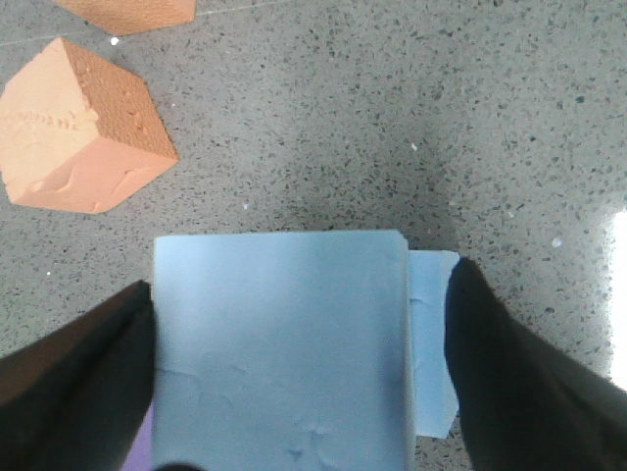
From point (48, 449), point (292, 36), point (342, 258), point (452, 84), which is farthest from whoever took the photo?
point (292, 36)

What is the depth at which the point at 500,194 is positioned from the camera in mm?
205

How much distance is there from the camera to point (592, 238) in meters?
0.190

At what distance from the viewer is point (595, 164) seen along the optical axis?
0.632 ft

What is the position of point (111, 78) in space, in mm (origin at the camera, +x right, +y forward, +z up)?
(-107, 256, 72)

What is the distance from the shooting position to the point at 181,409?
9.7 centimetres

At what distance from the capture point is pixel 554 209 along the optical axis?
0.196 metres

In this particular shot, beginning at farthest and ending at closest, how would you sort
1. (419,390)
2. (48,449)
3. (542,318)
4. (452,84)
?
(452,84)
(542,318)
(419,390)
(48,449)

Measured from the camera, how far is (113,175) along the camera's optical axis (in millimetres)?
254

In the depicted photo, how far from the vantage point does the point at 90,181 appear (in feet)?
0.818

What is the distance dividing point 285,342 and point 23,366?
0.044 m

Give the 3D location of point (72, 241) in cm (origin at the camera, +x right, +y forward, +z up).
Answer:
(-14.9, 29.8, -1.7)

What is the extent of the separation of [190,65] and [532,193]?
0.195m

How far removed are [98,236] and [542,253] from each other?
0.241 meters

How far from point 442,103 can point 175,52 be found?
0.521 ft

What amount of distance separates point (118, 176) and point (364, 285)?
0.662 feet

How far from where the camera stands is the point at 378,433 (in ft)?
0.297

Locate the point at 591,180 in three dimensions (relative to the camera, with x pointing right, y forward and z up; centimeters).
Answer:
(11.0, 19.3, 1.3)

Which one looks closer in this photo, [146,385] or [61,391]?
[61,391]

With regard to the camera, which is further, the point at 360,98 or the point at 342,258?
the point at 360,98

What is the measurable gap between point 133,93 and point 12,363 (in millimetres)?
223

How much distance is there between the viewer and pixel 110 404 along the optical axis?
0.274ft

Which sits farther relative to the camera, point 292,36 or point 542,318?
point 292,36
